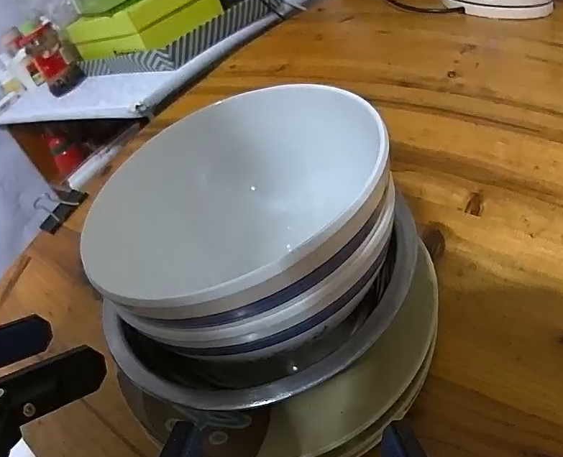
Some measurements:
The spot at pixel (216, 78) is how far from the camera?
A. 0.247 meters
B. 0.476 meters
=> B
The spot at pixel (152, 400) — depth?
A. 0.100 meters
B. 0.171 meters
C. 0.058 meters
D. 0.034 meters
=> B
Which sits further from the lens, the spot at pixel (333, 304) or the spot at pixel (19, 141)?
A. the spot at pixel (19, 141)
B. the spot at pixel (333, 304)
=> A
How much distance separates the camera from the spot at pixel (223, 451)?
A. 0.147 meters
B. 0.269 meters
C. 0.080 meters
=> A
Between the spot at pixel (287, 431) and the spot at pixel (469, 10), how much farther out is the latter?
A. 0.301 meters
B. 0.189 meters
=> A
